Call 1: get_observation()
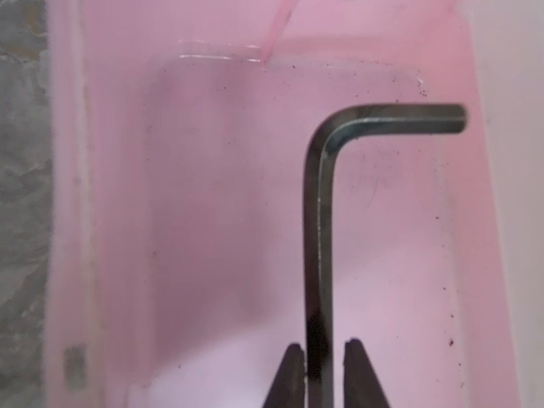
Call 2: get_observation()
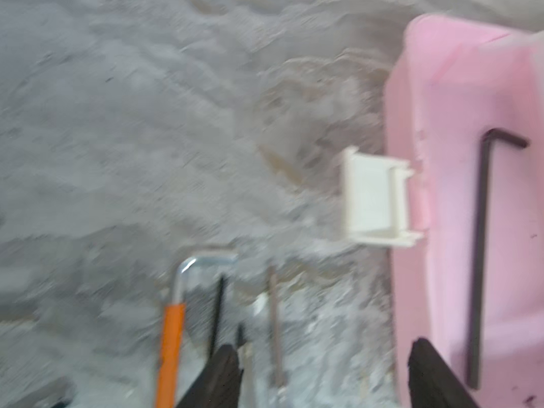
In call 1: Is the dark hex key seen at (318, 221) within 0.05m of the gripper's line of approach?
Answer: Yes
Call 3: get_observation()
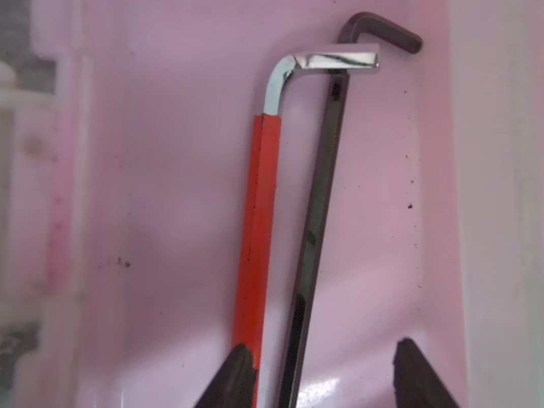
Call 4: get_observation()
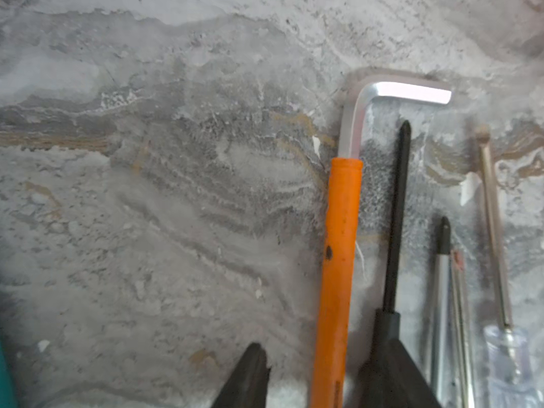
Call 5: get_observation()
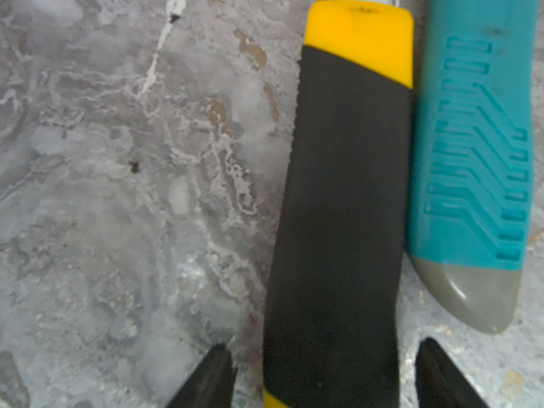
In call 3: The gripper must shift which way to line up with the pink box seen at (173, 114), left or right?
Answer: Left, I think.
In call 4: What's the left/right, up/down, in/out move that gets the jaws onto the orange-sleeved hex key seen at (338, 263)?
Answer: The fingertips need to go 0.007m to the right, 0.007m up and 0.029m forward.
